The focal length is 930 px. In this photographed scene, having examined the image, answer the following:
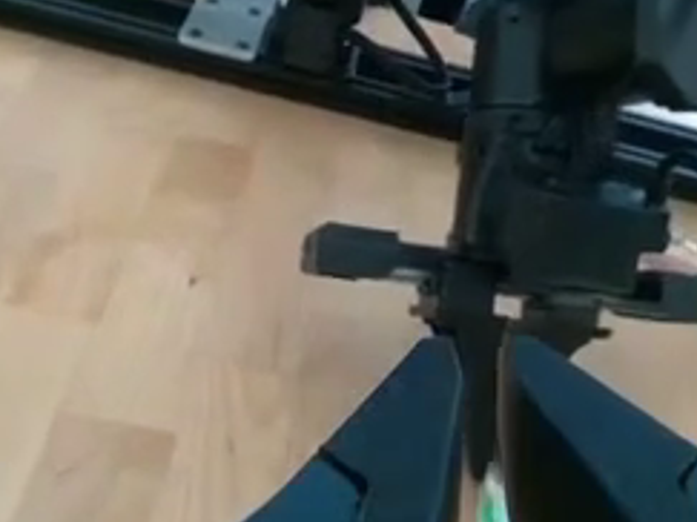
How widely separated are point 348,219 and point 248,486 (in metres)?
0.188

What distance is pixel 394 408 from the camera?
85 millimetres

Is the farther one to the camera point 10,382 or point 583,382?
point 10,382

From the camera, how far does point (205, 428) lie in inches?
15.35

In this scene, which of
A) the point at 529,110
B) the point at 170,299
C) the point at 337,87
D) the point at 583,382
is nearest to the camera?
the point at 583,382

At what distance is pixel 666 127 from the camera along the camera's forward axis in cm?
66.1

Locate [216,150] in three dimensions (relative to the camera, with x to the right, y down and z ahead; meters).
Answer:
(-0.076, -0.065, 0.541)

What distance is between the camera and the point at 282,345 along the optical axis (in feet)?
1.431

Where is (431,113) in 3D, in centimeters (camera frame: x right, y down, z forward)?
(5.5, -9.7, 60.3)

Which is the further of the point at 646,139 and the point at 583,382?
the point at 646,139

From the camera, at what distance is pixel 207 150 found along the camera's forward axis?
0.539m

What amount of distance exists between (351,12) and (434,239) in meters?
0.168

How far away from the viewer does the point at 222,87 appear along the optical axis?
592 mm

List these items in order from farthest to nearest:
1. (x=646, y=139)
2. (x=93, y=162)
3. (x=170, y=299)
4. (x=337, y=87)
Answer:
(x=646, y=139)
(x=337, y=87)
(x=93, y=162)
(x=170, y=299)

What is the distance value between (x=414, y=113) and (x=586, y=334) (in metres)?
0.260

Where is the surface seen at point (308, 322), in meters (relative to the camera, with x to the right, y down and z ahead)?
(-0.019, 0.029, 0.451)

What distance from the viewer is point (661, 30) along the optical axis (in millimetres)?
310

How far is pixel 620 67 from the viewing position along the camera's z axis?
32.5cm

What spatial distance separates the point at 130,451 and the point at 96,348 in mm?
56

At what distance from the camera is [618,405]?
0.086 metres

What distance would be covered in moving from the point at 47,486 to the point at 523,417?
0.301 m

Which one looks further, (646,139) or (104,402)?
(646,139)

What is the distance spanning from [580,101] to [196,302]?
201 mm
